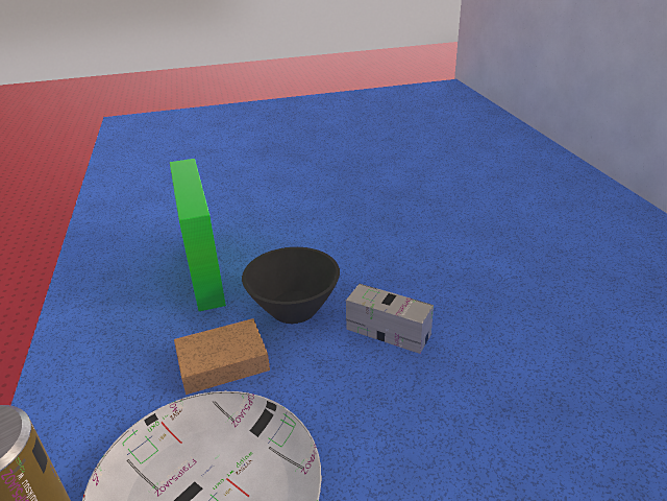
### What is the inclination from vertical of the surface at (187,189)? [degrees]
90

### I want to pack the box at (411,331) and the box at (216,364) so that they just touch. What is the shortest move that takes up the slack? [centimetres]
9.6

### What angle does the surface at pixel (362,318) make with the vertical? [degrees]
0

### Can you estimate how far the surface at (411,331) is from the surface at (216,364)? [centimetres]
20.0

